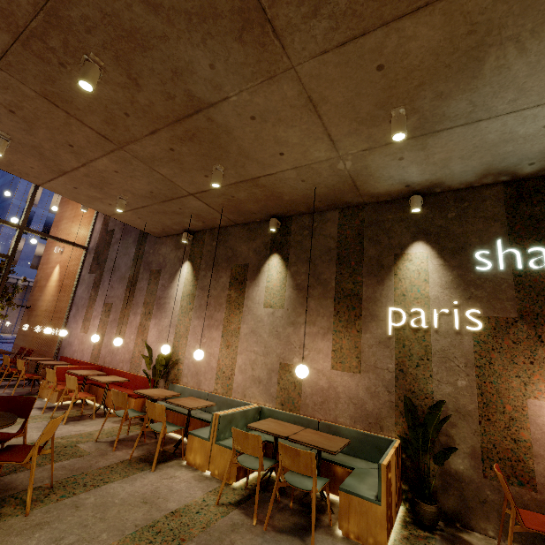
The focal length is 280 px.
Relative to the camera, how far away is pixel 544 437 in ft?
11.1

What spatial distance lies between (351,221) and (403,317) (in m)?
1.97

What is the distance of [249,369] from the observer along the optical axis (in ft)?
18.4

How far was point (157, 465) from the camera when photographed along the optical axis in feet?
13.8

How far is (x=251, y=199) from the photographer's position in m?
5.52

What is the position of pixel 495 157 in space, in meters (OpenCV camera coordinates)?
(2.95, -1.52, 3.77)

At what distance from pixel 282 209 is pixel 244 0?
3.68 metres

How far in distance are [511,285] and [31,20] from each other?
6230 millimetres

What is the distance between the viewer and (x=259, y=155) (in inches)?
165

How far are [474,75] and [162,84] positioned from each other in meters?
3.22

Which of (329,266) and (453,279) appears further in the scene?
(329,266)

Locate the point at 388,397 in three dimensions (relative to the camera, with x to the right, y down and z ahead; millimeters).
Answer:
(1734, 1867, 4295)

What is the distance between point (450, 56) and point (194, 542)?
5.15 metres

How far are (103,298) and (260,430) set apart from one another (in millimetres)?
7421

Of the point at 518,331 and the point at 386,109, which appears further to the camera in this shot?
the point at 518,331

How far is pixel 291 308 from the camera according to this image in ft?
18.1

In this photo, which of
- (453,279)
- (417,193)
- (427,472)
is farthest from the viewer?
(417,193)

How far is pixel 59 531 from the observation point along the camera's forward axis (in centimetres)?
267

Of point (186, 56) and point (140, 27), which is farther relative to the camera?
point (186, 56)

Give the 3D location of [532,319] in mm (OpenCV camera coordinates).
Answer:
(3352, 602, 3710)

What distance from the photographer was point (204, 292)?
680 cm

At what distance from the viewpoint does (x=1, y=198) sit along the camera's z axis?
29162mm

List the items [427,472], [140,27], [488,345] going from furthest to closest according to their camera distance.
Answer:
[488,345]
[427,472]
[140,27]
